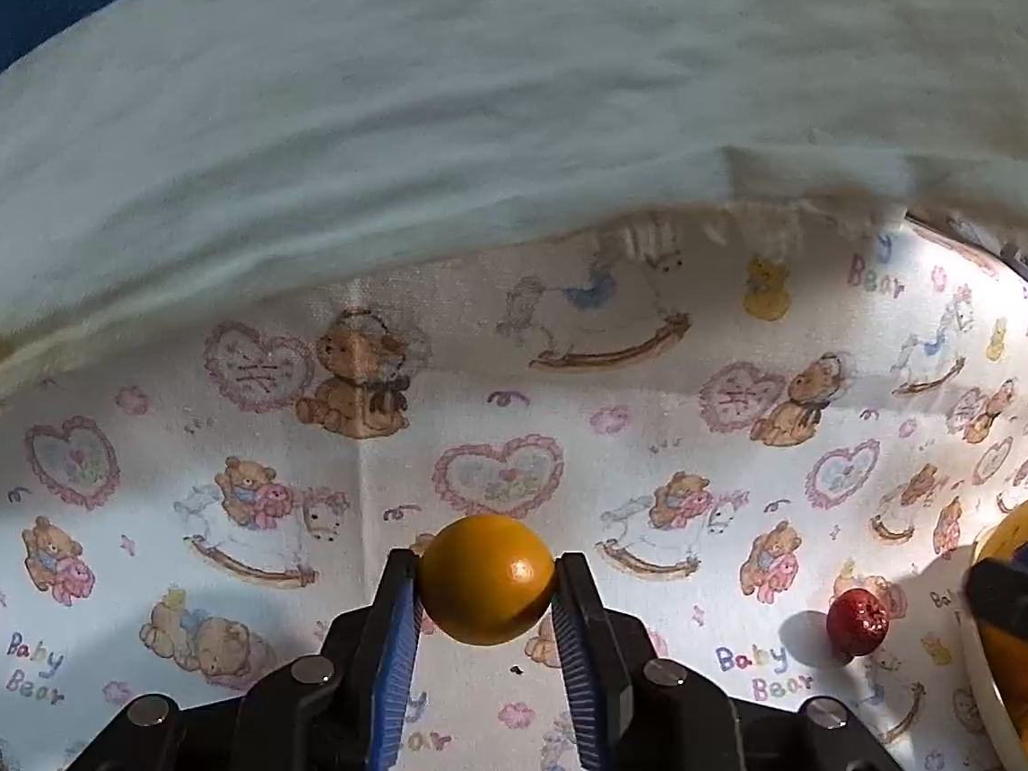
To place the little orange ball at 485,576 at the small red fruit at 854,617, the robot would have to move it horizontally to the right in the image.
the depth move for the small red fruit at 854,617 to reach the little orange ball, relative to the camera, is closer
